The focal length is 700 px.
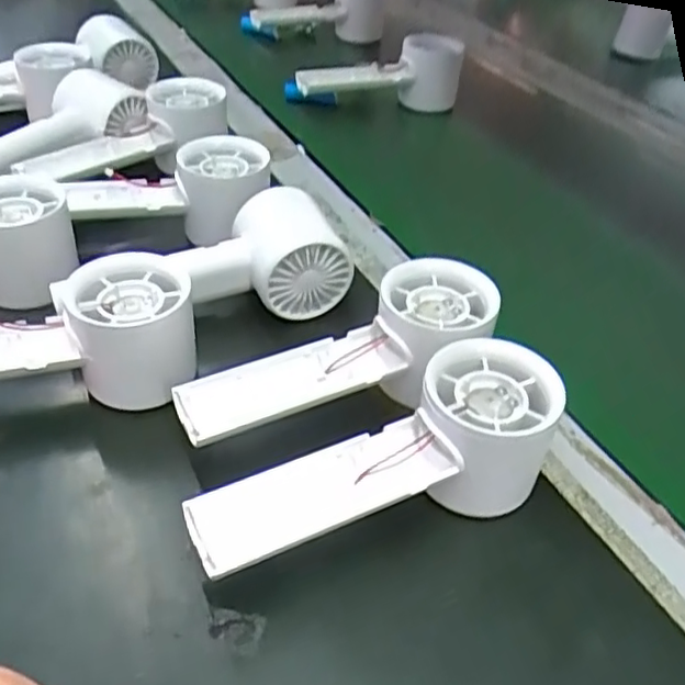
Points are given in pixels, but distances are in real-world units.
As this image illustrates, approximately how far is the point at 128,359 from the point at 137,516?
0.074 metres

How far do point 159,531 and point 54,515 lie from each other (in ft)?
0.150

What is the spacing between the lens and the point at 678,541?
0.304 meters

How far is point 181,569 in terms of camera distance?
10.93 inches

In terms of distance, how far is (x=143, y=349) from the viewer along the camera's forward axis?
324 millimetres

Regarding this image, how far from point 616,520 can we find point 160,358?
0.729 feet

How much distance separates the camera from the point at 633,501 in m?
0.321

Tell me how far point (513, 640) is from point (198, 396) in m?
0.166

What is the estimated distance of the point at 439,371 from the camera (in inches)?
11.87

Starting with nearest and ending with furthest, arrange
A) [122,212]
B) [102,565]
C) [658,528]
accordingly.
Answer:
1. [102,565]
2. [658,528]
3. [122,212]

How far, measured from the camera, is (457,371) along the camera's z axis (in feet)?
1.008

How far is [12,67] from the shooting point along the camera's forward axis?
0.546 meters

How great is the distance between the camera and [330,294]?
39.9 centimetres

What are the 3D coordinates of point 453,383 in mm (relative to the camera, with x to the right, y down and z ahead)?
(47, 18, 298)

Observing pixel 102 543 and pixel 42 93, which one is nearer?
pixel 102 543

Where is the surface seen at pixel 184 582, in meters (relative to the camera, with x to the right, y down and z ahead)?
(-0.062, 0.094, 0.274)

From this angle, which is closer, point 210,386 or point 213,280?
point 210,386

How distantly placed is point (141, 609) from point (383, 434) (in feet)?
0.386

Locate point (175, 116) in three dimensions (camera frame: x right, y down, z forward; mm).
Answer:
(-119, -160, 496)

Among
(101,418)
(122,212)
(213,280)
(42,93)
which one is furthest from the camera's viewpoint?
(42,93)

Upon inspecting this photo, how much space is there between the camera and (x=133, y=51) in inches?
23.09

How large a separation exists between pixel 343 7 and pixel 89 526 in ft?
2.214

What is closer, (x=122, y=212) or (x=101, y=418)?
(x=101, y=418)
